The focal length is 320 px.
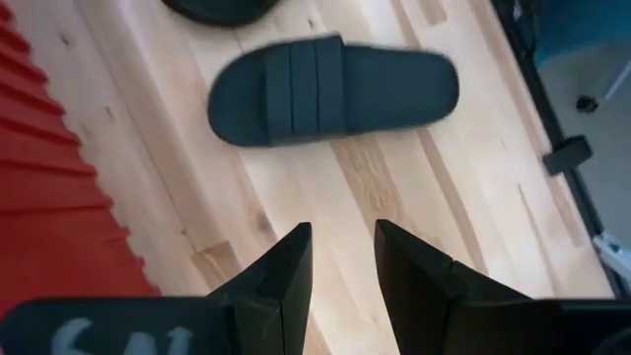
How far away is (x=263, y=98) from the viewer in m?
0.301

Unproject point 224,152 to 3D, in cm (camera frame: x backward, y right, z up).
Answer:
(-31.8, -9.3, 2.8)

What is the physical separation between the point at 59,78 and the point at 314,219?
0.279 metres

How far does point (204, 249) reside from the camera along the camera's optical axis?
314 millimetres

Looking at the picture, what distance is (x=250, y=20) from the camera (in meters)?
0.308

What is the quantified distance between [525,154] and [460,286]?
0.372 m

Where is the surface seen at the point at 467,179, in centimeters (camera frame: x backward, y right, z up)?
(-35.4, 16.7, 0.1)

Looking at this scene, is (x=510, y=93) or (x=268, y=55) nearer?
(x=268, y=55)

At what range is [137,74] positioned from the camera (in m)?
0.308

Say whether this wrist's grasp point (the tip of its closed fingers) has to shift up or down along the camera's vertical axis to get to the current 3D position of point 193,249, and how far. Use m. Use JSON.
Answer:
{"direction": "down", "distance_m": 0.049}

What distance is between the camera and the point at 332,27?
0.335 metres

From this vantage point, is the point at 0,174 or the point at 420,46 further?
the point at 420,46

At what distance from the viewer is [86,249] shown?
8.71 inches

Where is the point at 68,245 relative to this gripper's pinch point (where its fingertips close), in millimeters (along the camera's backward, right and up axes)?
(-95, -172, -23)

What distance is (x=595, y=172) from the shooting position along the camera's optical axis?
38.2cm

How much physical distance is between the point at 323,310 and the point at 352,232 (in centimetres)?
8.5

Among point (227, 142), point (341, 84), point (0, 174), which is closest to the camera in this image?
point (0, 174)

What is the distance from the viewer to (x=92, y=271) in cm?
21.4

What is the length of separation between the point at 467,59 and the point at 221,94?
27.1 cm

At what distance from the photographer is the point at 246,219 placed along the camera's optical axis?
320 millimetres

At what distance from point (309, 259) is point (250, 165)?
245 mm

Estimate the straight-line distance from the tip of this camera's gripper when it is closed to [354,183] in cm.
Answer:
22.9

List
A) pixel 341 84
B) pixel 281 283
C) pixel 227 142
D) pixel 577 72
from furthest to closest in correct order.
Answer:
pixel 577 72, pixel 227 142, pixel 341 84, pixel 281 283

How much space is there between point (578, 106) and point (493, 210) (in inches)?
6.76

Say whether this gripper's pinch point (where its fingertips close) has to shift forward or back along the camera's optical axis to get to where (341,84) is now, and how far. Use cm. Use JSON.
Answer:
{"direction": "forward", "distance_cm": 15.7}

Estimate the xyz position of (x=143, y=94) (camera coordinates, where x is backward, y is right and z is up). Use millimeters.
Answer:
(-309, -170, 84)

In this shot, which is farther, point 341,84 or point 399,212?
point 399,212
